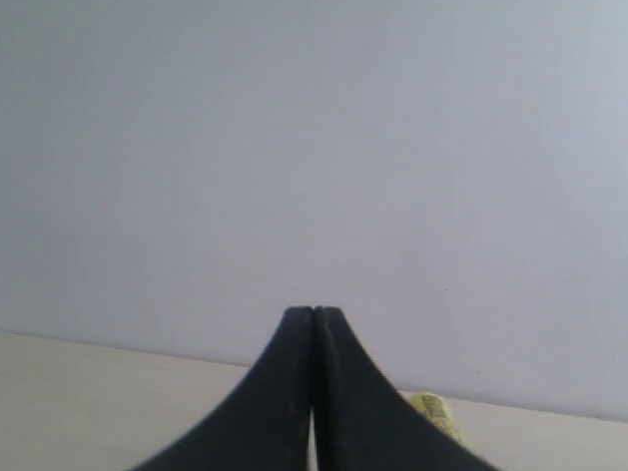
(1) Give the depth of point [613, 179] relative to the camera. Report lengths in centimeters. Answer in a sentence.
Solution: The distance from the camera to point [613, 179] is 73.9 centimetres.
(2) Pick the nearer of point [17, 16] and point [424, 149]. Answer in a sentence.
Solution: Of the two, point [17, 16] and point [424, 149], the one nearest the camera is point [17, 16].
(3) Need depth of the yellow bottle at [434, 408] from the camera. Report lengths in centimeters. Answer in a sentence.
Solution: The depth of the yellow bottle at [434, 408] is 61.7 centimetres.
(4) How much distance separates the camera from point [487, 132]? Report lengths in centimeters. Answer in a sentence.
Solution: The distance between the camera and point [487, 132] comes out to 68.8 centimetres.
